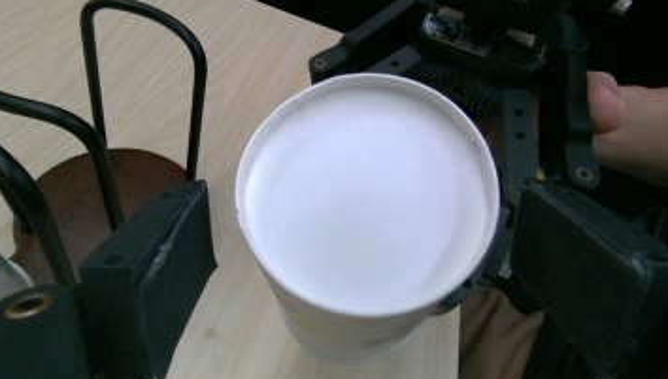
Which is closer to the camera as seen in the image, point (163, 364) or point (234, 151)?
point (163, 364)

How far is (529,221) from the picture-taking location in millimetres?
88

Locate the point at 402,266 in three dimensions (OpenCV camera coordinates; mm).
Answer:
(13, 15, 79)

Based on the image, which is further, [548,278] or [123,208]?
[123,208]

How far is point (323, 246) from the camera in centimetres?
8.1

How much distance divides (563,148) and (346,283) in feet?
0.350

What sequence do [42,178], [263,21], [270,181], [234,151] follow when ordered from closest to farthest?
[270,181]
[42,178]
[234,151]
[263,21]

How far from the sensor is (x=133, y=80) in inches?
13.71

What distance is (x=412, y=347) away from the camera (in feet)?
0.855

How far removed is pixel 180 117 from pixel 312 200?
0.285 m

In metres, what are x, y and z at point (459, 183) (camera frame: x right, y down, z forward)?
(0.026, -0.001, 0.085)

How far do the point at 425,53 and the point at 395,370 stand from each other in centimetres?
18.3

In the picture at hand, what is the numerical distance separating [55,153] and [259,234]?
10.62 inches

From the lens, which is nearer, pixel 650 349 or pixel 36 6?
pixel 650 349

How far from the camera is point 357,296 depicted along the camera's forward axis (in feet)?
0.252

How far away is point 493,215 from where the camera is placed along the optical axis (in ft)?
0.263

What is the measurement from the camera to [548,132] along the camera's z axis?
0.154 metres

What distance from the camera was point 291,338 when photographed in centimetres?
24.4

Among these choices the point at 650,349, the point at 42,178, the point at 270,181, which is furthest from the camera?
the point at 42,178

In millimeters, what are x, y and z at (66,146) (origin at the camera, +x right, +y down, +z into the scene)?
(-192, -31, 287)

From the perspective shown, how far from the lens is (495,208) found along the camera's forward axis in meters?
0.080
